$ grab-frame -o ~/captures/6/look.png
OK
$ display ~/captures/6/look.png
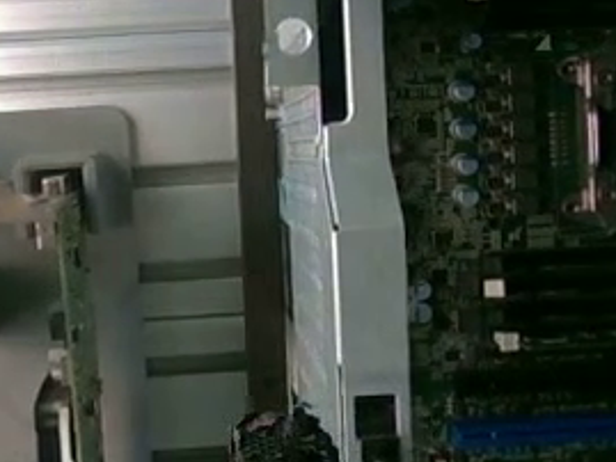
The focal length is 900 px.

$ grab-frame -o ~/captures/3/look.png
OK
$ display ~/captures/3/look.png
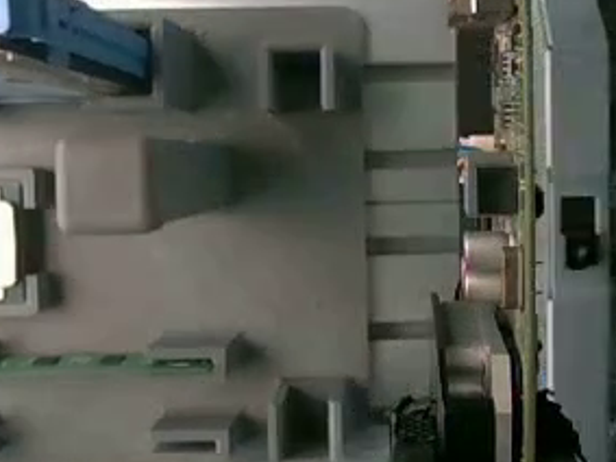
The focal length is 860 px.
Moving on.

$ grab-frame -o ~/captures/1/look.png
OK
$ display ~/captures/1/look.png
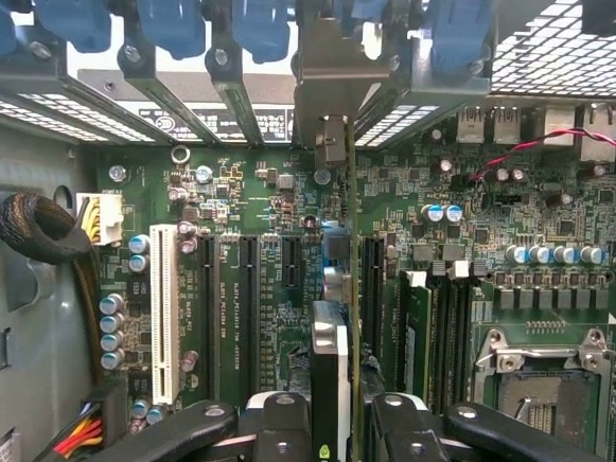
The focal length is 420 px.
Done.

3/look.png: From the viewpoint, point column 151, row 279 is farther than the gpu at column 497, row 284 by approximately 0.258 meters.
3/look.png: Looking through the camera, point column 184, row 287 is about 0.406 meters away.
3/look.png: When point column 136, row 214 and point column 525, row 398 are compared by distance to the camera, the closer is point column 525, row 398.
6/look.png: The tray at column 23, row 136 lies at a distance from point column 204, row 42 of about 0.084 meters.
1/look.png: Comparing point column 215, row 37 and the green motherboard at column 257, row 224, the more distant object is the green motherboard at column 257, row 224.
